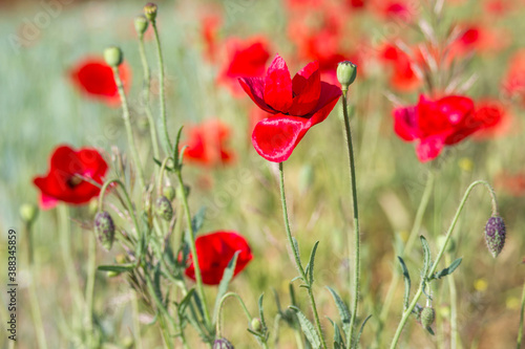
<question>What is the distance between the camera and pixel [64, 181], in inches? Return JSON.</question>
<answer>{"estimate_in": 20.8}</answer>
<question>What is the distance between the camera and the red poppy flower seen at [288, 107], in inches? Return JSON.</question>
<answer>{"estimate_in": 15.3}</answer>
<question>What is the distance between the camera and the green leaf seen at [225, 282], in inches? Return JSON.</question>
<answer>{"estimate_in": 17.2}</answer>
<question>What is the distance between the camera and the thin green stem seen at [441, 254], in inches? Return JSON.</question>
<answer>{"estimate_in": 15.2}</answer>
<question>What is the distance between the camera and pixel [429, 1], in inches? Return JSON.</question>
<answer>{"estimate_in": 22.7}</answer>
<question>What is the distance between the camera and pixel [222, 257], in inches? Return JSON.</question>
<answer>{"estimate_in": 19.2}</answer>
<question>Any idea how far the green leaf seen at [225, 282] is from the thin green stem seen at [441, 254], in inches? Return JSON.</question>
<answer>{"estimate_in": 4.4}</answer>
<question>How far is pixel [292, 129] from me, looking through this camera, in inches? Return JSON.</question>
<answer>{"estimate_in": 14.9}</answer>
